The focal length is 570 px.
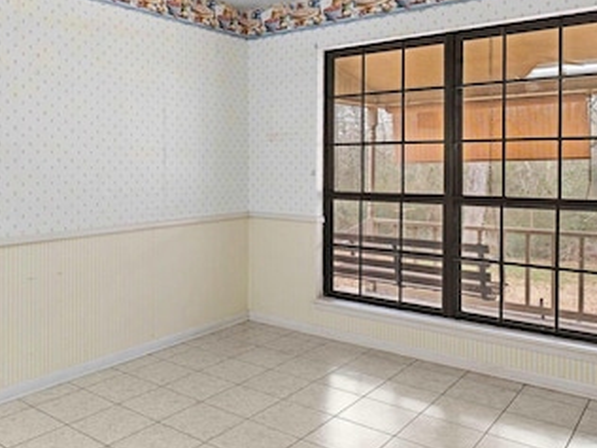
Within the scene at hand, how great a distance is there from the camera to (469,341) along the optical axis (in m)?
4.22

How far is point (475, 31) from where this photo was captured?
13.4 feet

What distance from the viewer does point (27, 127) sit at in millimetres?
3223

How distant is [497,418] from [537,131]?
1.82m

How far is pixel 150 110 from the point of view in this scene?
410cm

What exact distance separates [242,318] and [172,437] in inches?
87.2

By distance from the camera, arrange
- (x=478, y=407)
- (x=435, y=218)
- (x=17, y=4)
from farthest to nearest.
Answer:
1. (x=435, y=218)
2. (x=478, y=407)
3. (x=17, y=4)

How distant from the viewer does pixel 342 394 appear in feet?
12.2

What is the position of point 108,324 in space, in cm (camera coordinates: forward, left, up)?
(392, 134, -70)

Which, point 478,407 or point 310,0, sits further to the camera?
point 310,0

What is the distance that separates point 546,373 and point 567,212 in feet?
3.34

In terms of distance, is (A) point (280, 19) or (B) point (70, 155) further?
(A) point (280, 19)

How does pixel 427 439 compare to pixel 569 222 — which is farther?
pixel 569 222

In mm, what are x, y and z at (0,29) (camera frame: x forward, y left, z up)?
(3002, 1744, 1137)

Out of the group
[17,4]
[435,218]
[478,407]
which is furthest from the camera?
[435,218]

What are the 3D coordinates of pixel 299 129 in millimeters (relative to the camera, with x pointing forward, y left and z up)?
(4812, 12, 808)

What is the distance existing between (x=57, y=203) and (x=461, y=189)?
9.26ft

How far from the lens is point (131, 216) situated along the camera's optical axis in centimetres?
404

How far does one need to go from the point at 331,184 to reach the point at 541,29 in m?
1.87

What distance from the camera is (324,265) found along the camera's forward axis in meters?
4.93

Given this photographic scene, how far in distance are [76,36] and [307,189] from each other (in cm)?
225

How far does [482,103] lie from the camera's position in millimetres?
4168

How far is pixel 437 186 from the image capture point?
14.4ft
